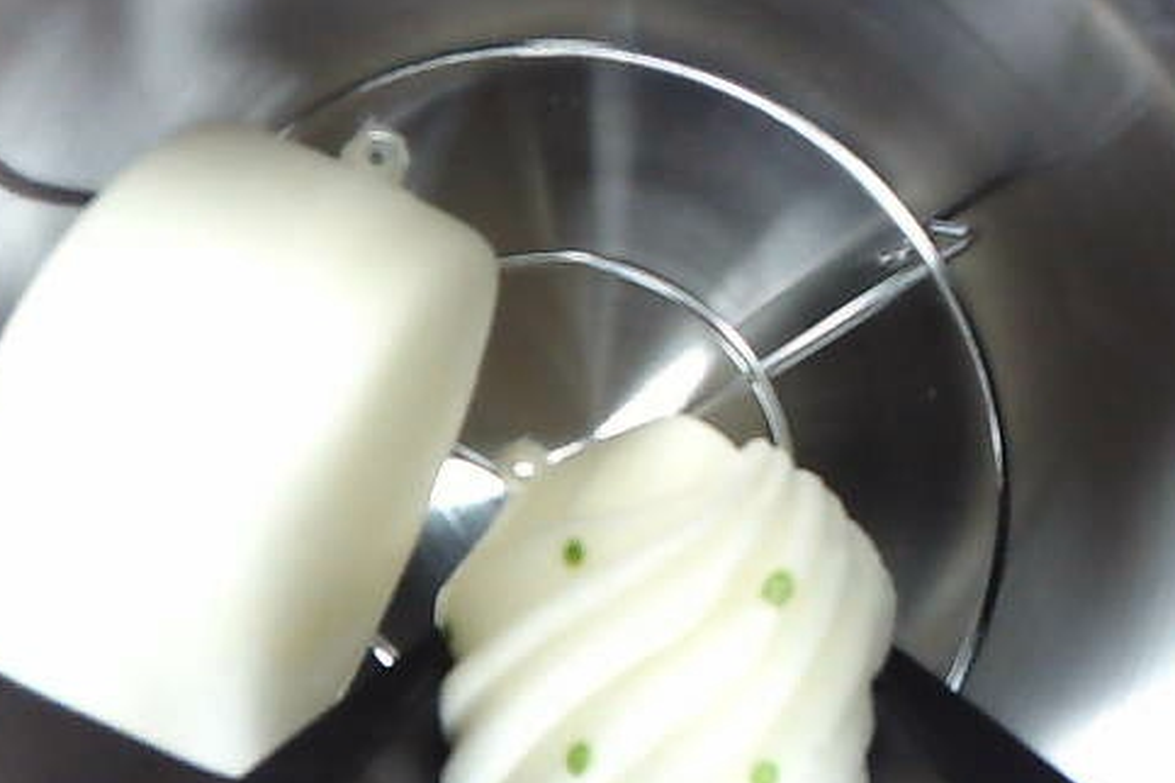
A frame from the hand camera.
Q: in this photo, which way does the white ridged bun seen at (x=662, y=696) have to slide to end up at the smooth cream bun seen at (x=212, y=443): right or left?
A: left
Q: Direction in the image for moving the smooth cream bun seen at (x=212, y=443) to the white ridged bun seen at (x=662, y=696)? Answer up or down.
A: down
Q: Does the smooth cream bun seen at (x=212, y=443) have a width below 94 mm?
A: yes
